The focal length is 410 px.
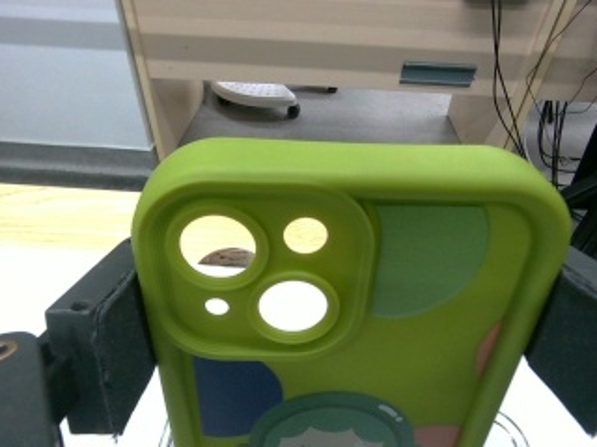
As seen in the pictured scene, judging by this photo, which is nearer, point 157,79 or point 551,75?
point 551,75

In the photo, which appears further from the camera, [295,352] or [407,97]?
[407,97]

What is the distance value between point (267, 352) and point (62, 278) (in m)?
0.226

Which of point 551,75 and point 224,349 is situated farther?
point 551,75

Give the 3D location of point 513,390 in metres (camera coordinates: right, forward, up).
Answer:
(0.106, 0.198, -0.082)

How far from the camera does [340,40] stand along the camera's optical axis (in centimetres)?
115.9

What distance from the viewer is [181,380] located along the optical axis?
77 millimetres

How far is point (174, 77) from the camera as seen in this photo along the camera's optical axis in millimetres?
1279

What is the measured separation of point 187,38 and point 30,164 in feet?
2.615

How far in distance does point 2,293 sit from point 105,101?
124.7cm

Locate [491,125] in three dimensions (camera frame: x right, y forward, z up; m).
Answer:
(0.668, 1.394, 0.339)

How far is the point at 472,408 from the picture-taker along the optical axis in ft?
0.259

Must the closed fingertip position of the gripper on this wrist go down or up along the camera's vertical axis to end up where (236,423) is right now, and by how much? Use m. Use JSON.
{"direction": "down", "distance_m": 0.036}

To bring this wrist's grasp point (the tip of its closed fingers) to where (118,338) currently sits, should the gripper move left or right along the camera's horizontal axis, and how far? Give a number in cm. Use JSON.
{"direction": "left", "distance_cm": 3.9}

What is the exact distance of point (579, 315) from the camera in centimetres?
6.7

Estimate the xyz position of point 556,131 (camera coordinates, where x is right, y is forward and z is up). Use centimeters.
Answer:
(88.3, 137.4, 31.6)

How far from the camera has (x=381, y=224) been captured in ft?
0.193

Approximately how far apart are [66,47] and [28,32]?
0.106 metres

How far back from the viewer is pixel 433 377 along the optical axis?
7.4 centimetres

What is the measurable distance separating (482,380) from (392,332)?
0.070 ft

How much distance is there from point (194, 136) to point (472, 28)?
1.069 metres

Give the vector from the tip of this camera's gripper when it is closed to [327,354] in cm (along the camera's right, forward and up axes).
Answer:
(-0.4, -4.2, -1.7)

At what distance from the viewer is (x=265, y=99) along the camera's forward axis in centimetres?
170.5

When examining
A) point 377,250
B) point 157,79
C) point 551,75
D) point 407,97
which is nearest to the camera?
point 377,250

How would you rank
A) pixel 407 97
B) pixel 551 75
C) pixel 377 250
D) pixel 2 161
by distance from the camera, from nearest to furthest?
pixel 377 250, pixel 551 75, pixel 2 161, pixel 407 97

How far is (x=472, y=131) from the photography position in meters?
1.556

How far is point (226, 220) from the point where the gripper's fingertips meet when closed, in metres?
0.220
